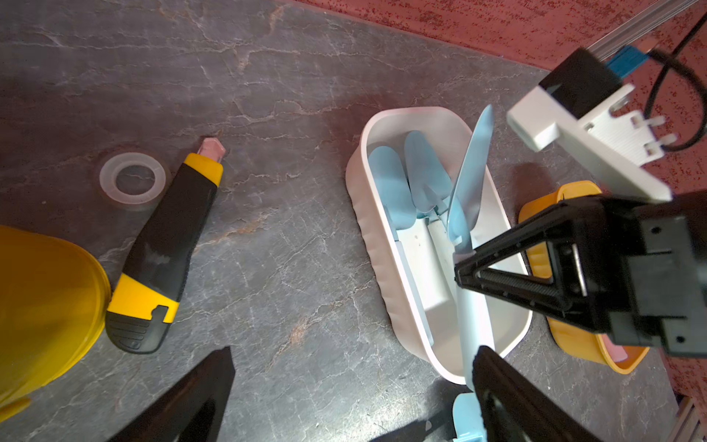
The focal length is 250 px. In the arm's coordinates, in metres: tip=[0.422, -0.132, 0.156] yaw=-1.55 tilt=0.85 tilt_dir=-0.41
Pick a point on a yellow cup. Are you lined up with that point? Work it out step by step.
Yellow cup: at (64, 275)
Going straight down, the gripper lands at: (281, 324)
Error right in the picture ≈ -0.127 m
Error up in the picture ≈ 0.033 m
Picture right, in the arm's axes = (cos(yaw), sin(yaw)) = (cos(-1.55), sin(-1.55)) = (0.021, -1.000)
Picture up, in the arm's axes = (-sin(yaw), cos(yaw)) = (1.000, 0.021)
Move = error right · picture right + error up · picture up = -0.127 · (0.021, -1.000) + 0.033 · (1.000, 0.021) = (0.030, 0.128) m
Target = tip + move = (0.422, -0.132) + (0.030, 0.128) = (0.452, -0.004) m
Length of the move = √(0.030² + 0.128²) = 0.131 m
Lined up (within 0.02 m)? 0.131 ≥ 0.02, so no
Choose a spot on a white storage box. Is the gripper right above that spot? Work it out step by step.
White storage box: at (445, 129)
Going straight down, the gripper lands at: (281, 324)
Error right in the picture ≈ 0.168 m
Error up in the picture ≈ 0.201 m
Picture right, in the arm's axes = (cos(yaw), sin(yaw)) = (cos(-1.55), sin(-1.55)) = (0.021, -1.000)
Picture up, in the arm's axes = (-sin(yaw), cos(yaw)) = (1.000, 0.021)
Move = error right · picture right + error up · picture up = 0.168 · (0.021, -1.000) + 0.201 · (1.000, 0.021) = (0.205, -0.164) m
Target = tip + move = (0.422, -0.132) + (0.205, -0.164) = (0.627, -0.296) m
Length of the move = √(0.205² + (-0.164)²) = 0.263 m
Lined up (within 0.02 m)? 0.263 ≥ 0.02, so no
